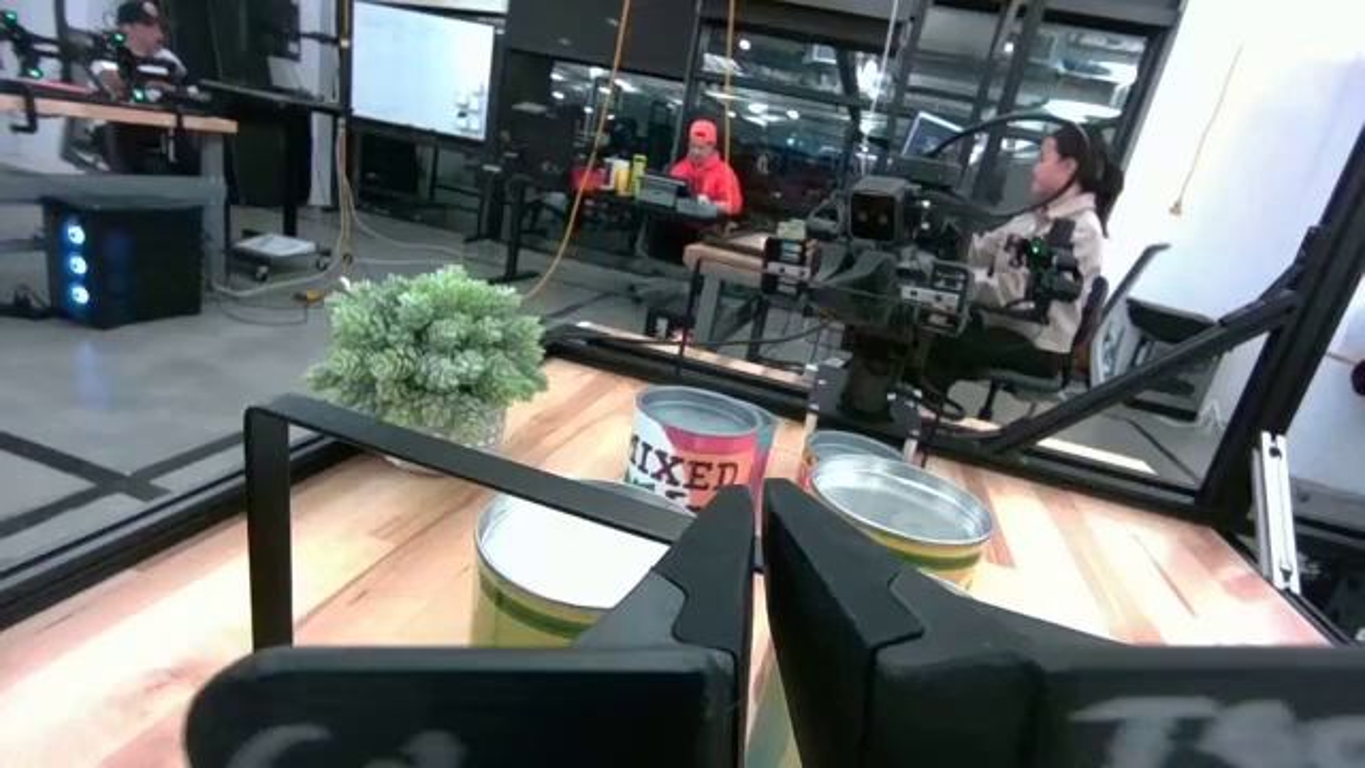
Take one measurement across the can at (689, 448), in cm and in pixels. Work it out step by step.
Real size ~ 4.9 cm
Edge pixels: (632, 440), (754, 459)
Size in the image = sqrt((754 - 632)**2 + (459 - 440)**2) = 123 px
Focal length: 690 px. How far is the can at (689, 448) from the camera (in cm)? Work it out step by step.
Distance = focal length * real size / size in the image = 690 * 4.9 / 123 = 27.5 cm
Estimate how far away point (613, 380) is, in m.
0.79
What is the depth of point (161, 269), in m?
3.21
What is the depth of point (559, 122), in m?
3.92
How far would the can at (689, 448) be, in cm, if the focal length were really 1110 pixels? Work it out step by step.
Distance = focal length * real size / size in the image = 1110 * 4.9 / 123 = 44.2 cm
